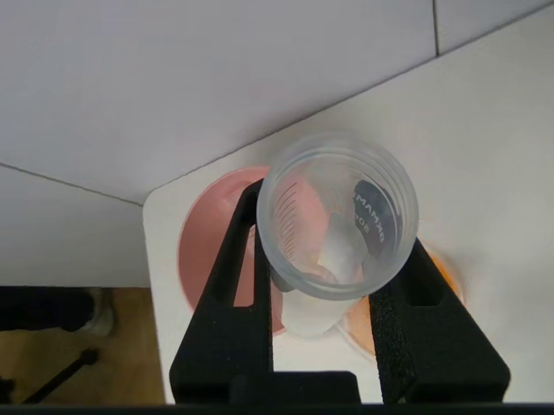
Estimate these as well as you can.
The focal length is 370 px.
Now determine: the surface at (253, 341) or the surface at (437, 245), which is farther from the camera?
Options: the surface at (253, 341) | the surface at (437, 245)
the surface at (437, 245)
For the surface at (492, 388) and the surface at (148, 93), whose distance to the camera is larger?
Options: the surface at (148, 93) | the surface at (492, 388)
the surface at (148, 93)
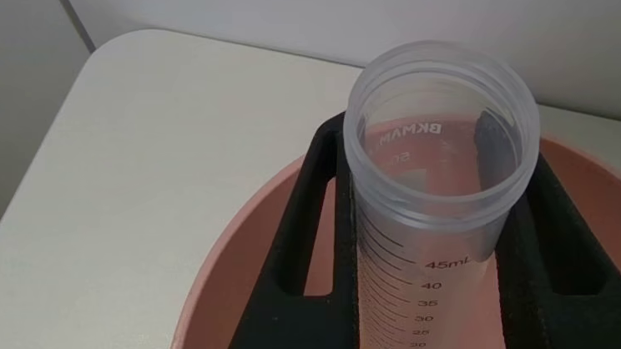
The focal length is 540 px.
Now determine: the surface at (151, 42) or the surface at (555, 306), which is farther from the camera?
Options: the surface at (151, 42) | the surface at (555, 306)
the surface at (151, 42)
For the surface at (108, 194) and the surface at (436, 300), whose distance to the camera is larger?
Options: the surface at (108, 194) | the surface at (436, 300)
the surface at (108, 194)
